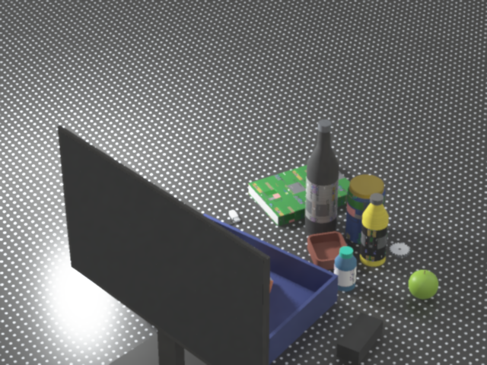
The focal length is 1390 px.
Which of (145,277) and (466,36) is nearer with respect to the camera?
(145,277)

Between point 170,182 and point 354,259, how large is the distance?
0.599 meters

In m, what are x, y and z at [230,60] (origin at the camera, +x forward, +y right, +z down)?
(3.986, -0.038, -0.351)

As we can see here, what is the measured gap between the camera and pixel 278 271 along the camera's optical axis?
319.7 centimetres

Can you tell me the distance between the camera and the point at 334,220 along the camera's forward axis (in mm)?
3316

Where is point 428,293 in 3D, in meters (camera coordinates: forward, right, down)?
(3.104, 0.413, 0.248)

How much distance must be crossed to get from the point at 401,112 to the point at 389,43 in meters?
0.371

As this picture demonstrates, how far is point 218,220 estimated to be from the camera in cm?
325.4

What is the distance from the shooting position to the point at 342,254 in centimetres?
311.2

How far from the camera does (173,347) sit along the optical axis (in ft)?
9.404

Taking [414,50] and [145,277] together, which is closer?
[145,277]

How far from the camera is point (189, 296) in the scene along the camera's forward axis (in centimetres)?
271.6

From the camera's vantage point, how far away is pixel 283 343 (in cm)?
298.4

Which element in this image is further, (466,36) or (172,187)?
(466,36)

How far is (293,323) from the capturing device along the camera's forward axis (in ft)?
9.805

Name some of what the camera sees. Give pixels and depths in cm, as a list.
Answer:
- tray (325,249): 328.0 cm

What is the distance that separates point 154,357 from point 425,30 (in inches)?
63.08

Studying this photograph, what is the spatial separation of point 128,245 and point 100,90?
44.47 inches
